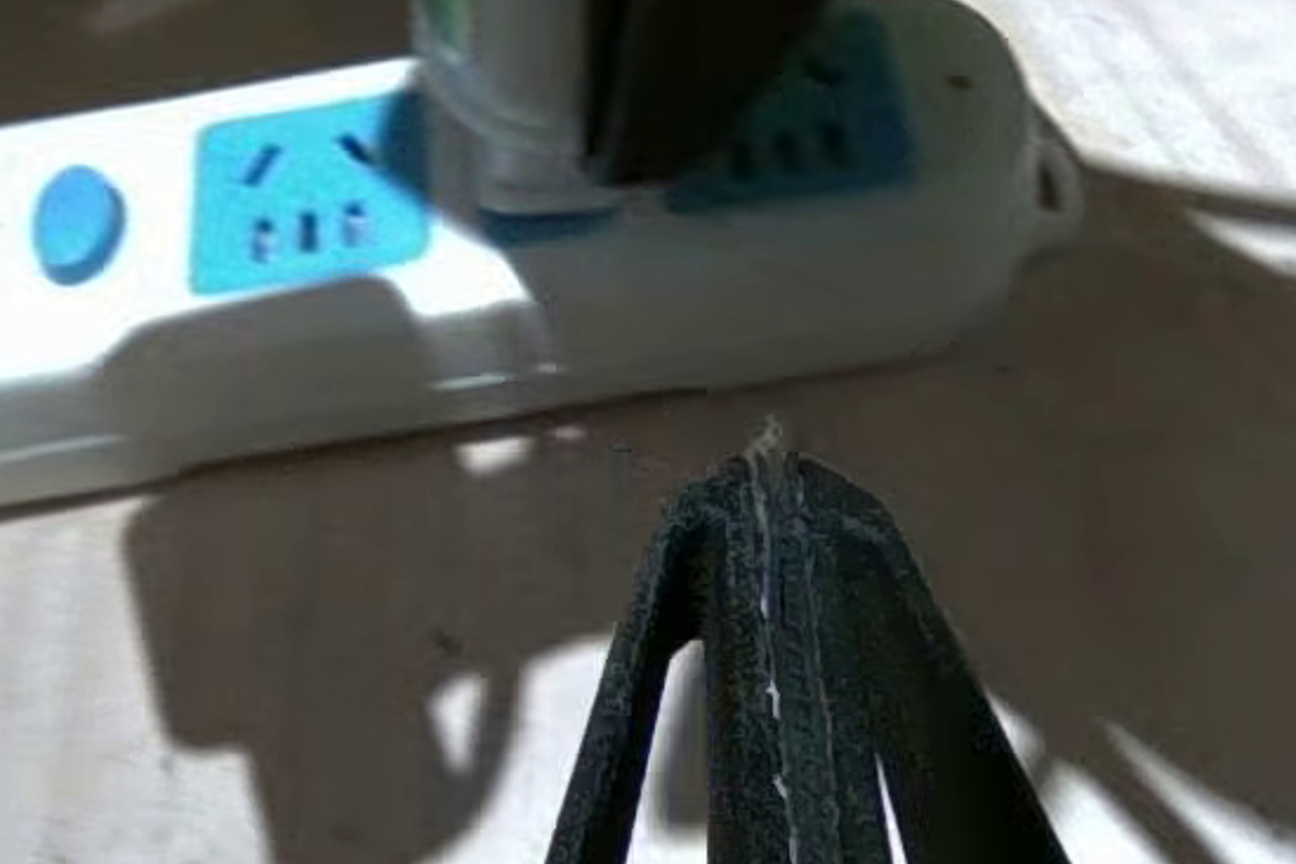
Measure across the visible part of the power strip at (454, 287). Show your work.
Actual span: about 4.5 cm
Endpoints: (423, 100), (477, 420)
Span in pixels = sqrt((477 - 423)^2 + (420 - 100)^2) = 325 px
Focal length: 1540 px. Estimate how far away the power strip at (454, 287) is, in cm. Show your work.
Distance from the camera = focal length * actual span / span in pixels = 1540 * 4.5 / 325 = 21.3 cm
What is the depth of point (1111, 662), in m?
0.194
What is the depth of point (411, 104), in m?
0.214
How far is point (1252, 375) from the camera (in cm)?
21.3
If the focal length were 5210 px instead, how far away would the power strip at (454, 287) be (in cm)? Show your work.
Distance from the camera = focal length * actual span / span in pixels = 5210 * 4.5 / 325 = 72.1 cm
